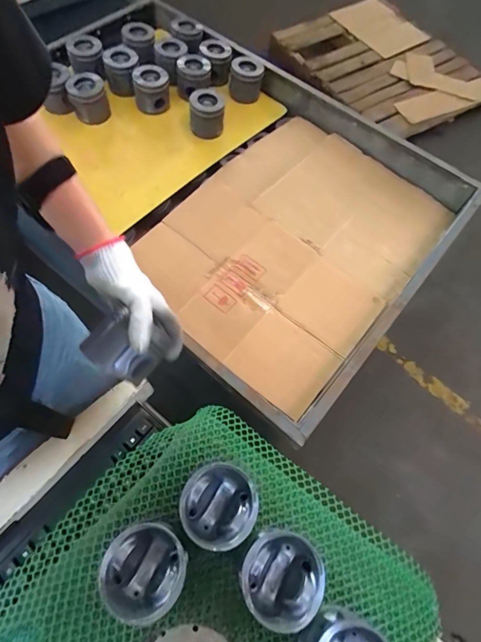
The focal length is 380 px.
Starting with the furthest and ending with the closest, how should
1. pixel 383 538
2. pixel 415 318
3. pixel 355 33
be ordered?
pixel 355 33
pixel 415 318
pixel 383 538

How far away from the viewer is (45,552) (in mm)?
451

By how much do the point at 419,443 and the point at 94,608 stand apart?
1.18 metres

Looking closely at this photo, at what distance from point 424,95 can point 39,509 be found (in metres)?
2.27

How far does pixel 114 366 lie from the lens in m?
0.42

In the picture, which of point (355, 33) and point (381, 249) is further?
point (355, 33)

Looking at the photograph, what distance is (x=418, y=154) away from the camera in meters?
0.88

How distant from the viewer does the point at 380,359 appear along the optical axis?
55.10 inches

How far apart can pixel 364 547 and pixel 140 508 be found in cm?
28.1

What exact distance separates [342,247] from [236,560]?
637 millimetres

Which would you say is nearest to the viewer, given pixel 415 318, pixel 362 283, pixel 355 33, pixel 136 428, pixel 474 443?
pixel 136 428

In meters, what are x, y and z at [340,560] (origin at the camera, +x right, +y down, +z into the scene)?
(0.121, 0.291, 0.457)

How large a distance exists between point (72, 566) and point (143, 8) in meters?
1.37

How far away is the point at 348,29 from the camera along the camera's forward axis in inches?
81.76

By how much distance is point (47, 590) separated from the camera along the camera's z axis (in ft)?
1.40

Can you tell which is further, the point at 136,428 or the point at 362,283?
the point at 362,283

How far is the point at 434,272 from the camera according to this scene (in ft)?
5.47

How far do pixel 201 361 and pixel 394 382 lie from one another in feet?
3.23

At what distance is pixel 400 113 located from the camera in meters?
1.83

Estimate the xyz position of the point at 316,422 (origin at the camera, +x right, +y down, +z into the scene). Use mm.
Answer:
(123, 165, 612)

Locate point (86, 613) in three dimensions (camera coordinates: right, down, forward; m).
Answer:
(-0.171, 0.324, 0.416)

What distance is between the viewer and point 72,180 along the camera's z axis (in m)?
0.40

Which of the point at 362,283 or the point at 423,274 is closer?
the point at 423,274
